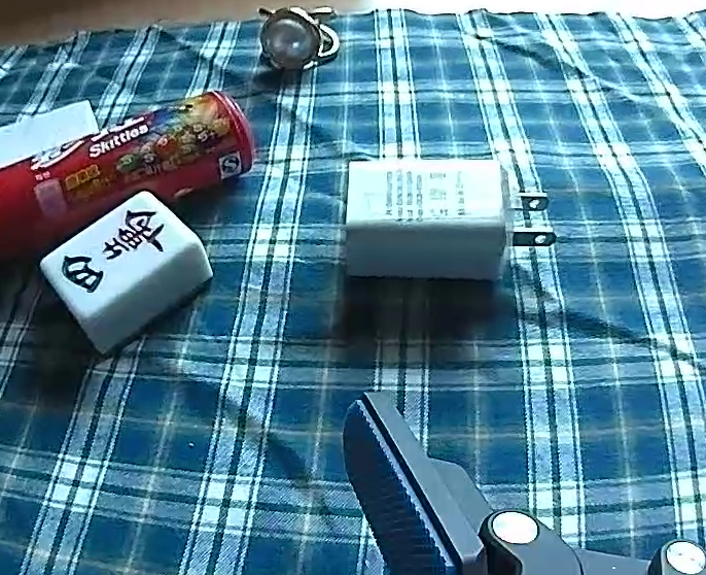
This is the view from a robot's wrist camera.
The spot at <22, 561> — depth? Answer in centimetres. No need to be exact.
Its depth is about 13 centimetres.
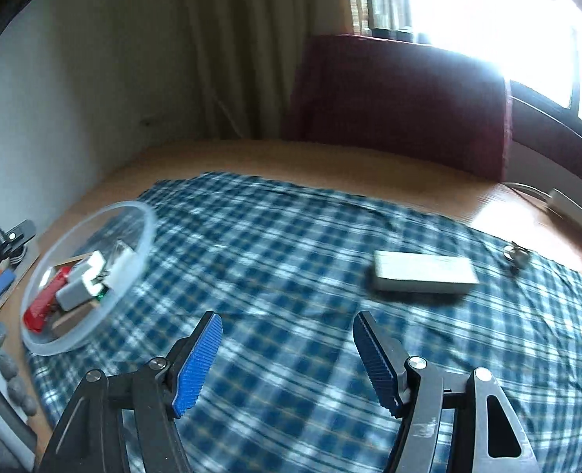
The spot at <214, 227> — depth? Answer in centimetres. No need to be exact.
Its depth is about 26 centimetres.
